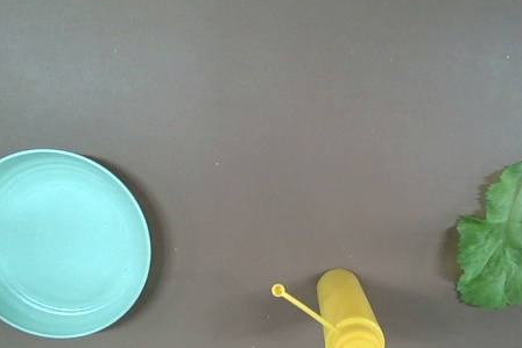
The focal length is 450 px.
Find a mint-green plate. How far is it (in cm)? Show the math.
Position in the image: (55, 250)
Opposite edges: (53, 150), (53, 336)
Size in the image = 336 - 150 = 186 px
Actual size: about 19.6 cm
Depth = focal length * actual size / size in the image = 450 * 19.6 / 186 = 47.4 cm
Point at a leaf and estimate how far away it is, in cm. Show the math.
Position in the image: (508, 250)
Opposite edges: (493, 185), (520, 302)
Size in the image = sqrt((520 - 493)^2 + (302 - 185)^2) = 120 px
Actual size: about 13.5 cm
Depth = focal length * actual size / size in the image = 450 * 13.5 / 120 = 50.6 cm
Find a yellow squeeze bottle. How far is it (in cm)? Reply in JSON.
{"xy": [355, 339], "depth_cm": 34.9}
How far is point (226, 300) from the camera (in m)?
0.495
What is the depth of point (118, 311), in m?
0.471
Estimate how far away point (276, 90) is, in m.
0.457
